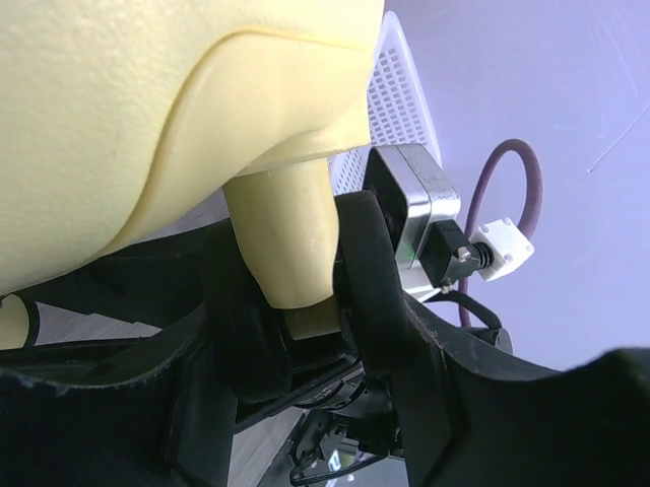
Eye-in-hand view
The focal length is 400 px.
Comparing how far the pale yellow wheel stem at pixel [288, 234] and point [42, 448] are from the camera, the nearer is point [42, 448].
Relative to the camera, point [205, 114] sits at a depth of 6.2 centimeters.
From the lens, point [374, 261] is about 10.6 centimeters away.
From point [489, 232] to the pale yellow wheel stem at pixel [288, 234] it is 9.0 centimeters.
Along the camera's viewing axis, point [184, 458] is 7.7 centimeters out.
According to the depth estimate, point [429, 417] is 9.1 centimeters from the camera.
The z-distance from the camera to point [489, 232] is 15.3 centimeters.
